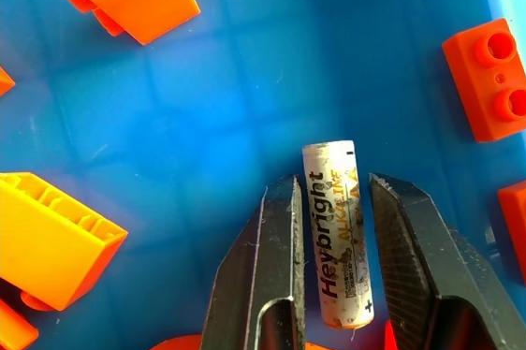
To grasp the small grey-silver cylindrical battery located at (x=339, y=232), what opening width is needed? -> The real width of the small grey-silver cylindrical battery located at (x=339, y=232) is roughly 1.3 centimetres.
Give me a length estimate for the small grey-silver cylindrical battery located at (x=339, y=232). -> The span of the small grey-silver cylindrical battery located at (x=339, y=232) along its longest direction is 4.7 centimetres.
